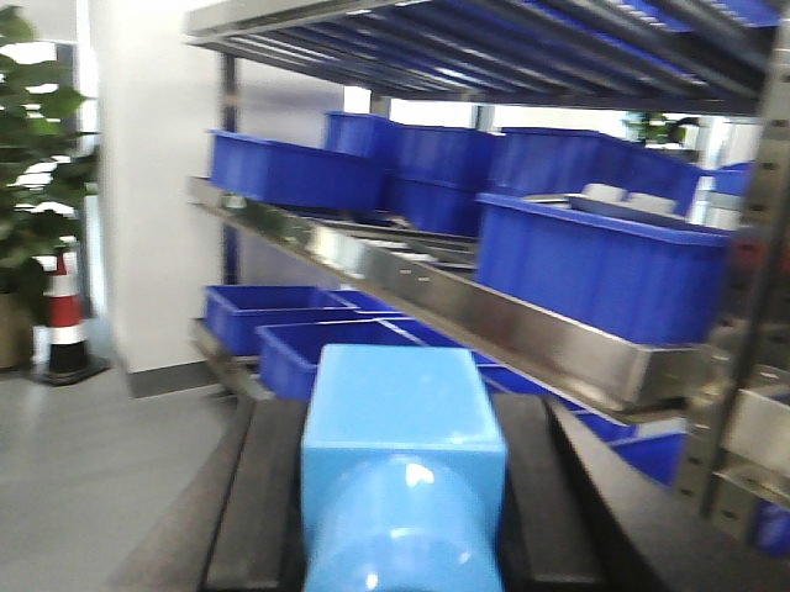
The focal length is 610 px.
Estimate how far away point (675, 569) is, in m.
0.069
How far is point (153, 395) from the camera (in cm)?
255.6
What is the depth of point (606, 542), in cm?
8.0
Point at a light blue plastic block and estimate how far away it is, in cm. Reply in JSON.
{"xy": [404, 450], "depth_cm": 8.9}
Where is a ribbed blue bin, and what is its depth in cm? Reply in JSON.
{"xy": [643, 283], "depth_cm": 81.4}
